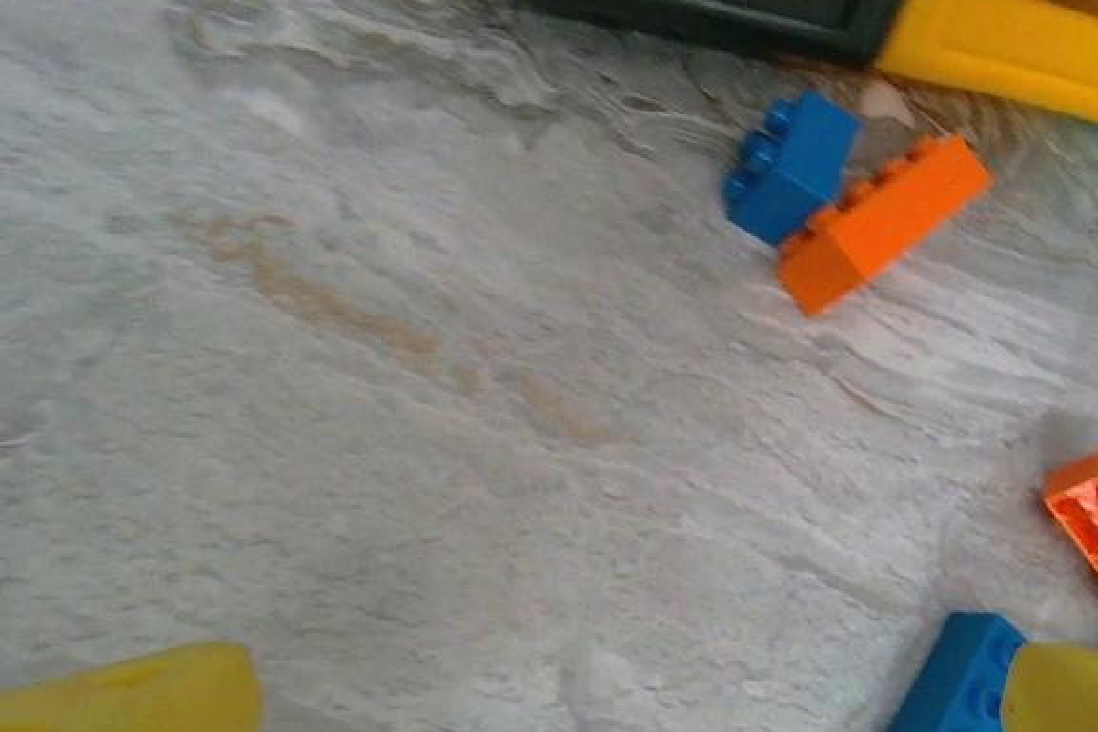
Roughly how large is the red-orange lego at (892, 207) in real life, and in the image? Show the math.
Actual size ≈ 7.0 cm
Endpoints: (786, 286), (971, 151)
Apparent size = √((971 - 786)² + (286 - 151)²) = 229 px
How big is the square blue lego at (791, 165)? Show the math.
Actual size ≈ 4.3 cm
Endpoints: (752, 234), (829, 102)
Apparent size = √((829 - 752)² + (234 - 102)²) = 153 px
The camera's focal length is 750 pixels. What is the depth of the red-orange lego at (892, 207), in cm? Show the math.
Distance = focal length · actual size / apparent size = 750 · 7.0 / 229 = 22.9 cm
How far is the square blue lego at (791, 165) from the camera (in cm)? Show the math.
Distance = focal length · actual size / apparent size = 750 · 4.3 / 153 = 21.1 cm
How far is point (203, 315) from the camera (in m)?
0.182
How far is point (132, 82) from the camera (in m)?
0.188
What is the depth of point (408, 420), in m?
0.191
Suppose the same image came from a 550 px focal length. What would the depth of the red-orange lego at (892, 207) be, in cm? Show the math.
Distance = focal length · actual size / apparent size = 550 · 7.0 / 229 = 16.8 cm
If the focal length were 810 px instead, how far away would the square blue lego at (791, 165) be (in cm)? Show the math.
Distance = focal length · actual size / apparent size = 810 · 4.3 / 153 = 22.8 cm
